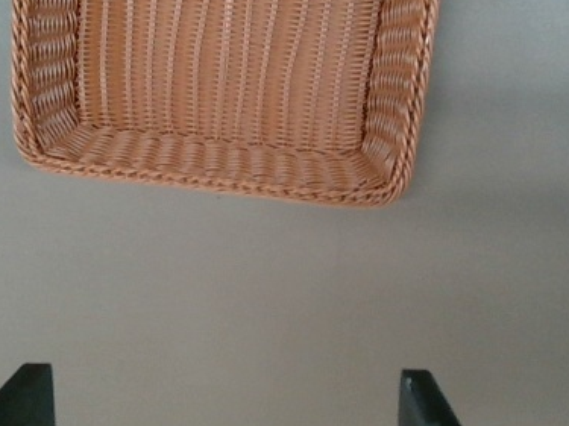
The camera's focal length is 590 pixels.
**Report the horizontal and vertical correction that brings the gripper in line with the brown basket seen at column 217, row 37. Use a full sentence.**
In the wrist camera view, aligning the jaws with the brown basket takes a move of 3.3 cm left and 15.9 cm up.

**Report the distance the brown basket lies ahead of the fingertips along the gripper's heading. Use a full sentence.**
The forward offset of the brown basket from the gripper's fingertips along the approach axis is 38.9 cm.

